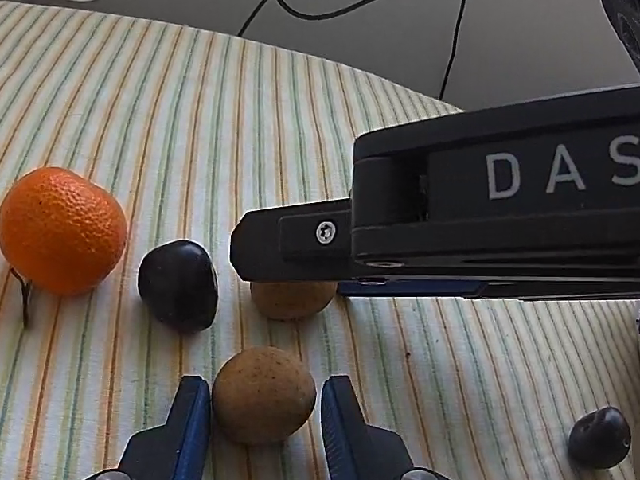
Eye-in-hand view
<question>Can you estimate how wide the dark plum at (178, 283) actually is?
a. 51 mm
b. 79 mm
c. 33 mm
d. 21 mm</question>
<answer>d</answer>
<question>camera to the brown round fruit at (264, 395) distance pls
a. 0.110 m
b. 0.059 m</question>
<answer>a</answer>
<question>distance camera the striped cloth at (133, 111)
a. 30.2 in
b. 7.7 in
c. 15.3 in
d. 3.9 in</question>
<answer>b</answer>
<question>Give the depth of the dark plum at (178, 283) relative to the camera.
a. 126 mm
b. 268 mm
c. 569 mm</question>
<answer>a</answer>
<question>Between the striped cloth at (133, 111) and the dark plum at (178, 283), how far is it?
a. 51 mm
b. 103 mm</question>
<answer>b</answer>
